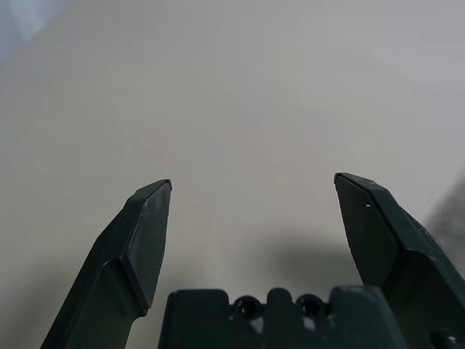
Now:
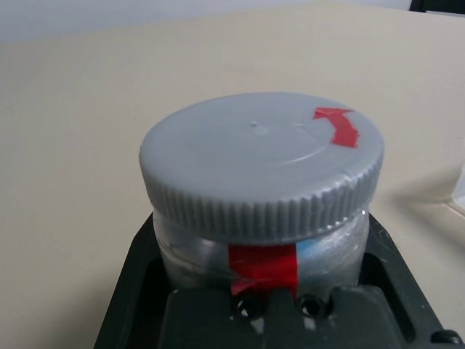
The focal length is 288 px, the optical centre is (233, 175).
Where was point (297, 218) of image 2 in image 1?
out of view
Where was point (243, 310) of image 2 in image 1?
on the gripper
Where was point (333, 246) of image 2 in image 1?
out of view
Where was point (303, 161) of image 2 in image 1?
out of view
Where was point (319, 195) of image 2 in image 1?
out of view
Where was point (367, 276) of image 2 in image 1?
on the gripper
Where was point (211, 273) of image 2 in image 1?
moved
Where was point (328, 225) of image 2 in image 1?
out of view
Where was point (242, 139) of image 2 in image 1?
out of view
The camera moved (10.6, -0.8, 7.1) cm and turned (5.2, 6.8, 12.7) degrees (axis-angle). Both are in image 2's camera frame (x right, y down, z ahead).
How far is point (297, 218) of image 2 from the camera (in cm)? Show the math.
In image 1: out of view, so can't triangulate
Estimated depth ~ 6.0 cm
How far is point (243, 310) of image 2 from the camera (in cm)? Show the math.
In image 1: it moves with the camera, so can't triangulate
Estimated depth ~ 6.3 cm
